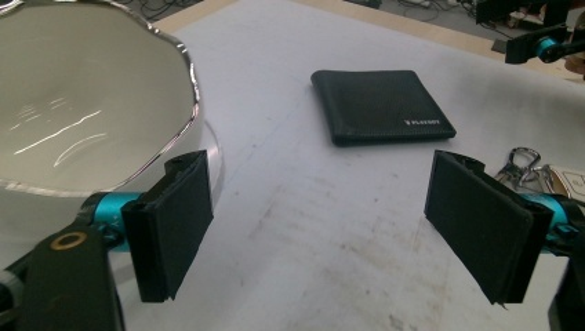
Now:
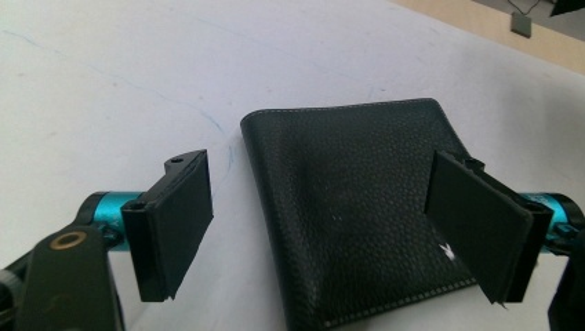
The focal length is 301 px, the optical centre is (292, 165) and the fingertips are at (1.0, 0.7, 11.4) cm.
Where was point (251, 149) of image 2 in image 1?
[318, 91]
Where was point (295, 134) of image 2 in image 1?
[339, 81]
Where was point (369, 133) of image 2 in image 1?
[378, 87]
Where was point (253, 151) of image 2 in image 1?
[319, 92]
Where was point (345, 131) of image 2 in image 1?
[364, 83]
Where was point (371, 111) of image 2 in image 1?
[379, 76]
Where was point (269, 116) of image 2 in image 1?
[326, 74]
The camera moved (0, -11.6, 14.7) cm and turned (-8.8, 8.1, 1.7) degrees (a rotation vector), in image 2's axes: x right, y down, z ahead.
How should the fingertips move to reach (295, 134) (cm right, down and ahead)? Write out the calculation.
Match in image 1: (339, 81)
Lens distortion: small
With the camera's turn undone = (339, 81) rotated by (8.8, -8.1, -1.7) degrees = (294, 29)
Disparity in y = 29 − 134 = -105 px
Pixels from centre = 29 − 165 = -136 px
Depth = (focal length × move down − pixels from centre × move ahead) / disparity = (301 × (-11.6) − (-136) × 14.7) / (-105) = (-3491.6 − (-1999.2)) / (-105) = -1492.4 / (-105) = 14.2 cm
Right of the camera = (x − centre x) × depth / focal length = (295 − 292) × 14.2 / 301 = 0.1 cm
Down from the camera = (y − centre y) × depth / focal length = (134 − 165) × 14.2 / 301 = -1.5 cm
Offset = (right, down, depth) − fingertips = (0.1, -1.5, 14.2) − (1.0, 0.7, 11.4) = (-0.9, -2.2, 2.8) cm
Between the fingers? no
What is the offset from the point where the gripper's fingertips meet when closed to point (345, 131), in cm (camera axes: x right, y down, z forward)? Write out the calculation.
Match in image 1: (364, 83)
Lens distortion: small
With the camera's turn undone = (364, 83) rotated by (8.8, -8.1, -1.7) degrees = (320, 32)
Disparity in y = 32 − 131 = -99 px
Pixels from centre = 32 − 165 = -133 px
Depth = (focal length × move down − pixels from centre × move ahead) / disparity = (301 × (-11.6) − (-133) × 14.7) / (-99) = (-3491.6 − (-1955.1)) / (-99) = -1536.5 / (-99) = 15.5 cm
Right of the camera = (x − centre x) × depth / focal length = (345 − 292) × 15.5 / 301 = 2.7 cm
Down from the camera = (y − centre y) × depth / focal length = (131 − 165) × 15.5 / 301 = -1.8 cm
Offset = (right, down, depth) − fingertips = (2.7, -1.8, 15.5) − (1.0, 0.7, 11.4) = (1.7, -2.5, 4.1) cm
Between the fingers? no
